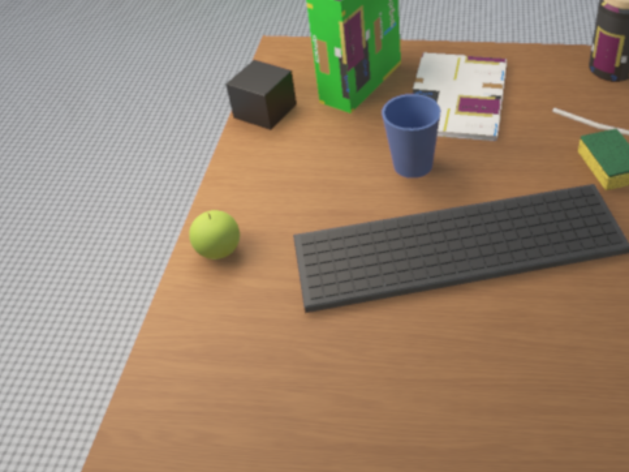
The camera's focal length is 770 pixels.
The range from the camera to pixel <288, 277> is 1019mm.
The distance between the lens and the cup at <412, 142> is 1066mm.
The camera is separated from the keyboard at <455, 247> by 999mm.
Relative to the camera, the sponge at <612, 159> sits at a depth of 1061mm.
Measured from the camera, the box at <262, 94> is 1192mm away.
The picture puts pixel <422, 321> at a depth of 942mm.
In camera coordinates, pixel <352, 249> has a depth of 1016mm.
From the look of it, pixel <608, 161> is 1060mm from the camera.
